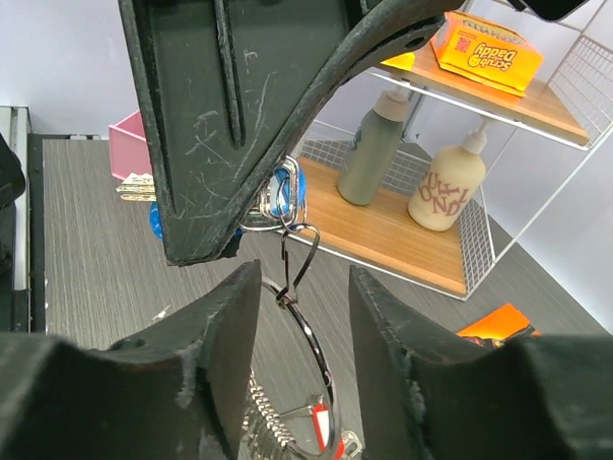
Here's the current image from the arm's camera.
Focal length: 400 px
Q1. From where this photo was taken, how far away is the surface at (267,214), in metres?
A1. 0.121 metres.

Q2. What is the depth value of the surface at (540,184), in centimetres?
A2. 67.2 centimetres.

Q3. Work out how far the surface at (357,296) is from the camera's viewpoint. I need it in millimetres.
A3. 115 millimetres.

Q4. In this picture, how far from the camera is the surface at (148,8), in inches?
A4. 4.1 inches.

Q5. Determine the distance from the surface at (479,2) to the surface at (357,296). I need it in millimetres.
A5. 807 millimetres.

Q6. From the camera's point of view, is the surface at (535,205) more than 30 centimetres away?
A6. Yes.

